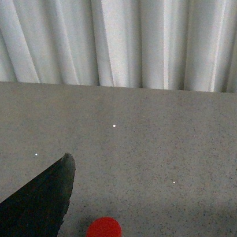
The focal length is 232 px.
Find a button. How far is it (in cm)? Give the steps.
Pixel: (104, 234)
Edge pixels: (86, 233), (121, 233)
Size in the image = 121 - 86 = 35 px
Real size ≈ 3.8 cm
Distance = focal length * real size / size in the image = 232 * 3.8 / 35 = 25.2 cm
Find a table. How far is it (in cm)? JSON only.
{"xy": [192, 146], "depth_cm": 47.7}
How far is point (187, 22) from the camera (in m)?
0.61
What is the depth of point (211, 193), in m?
0.38
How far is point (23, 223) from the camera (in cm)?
6.6
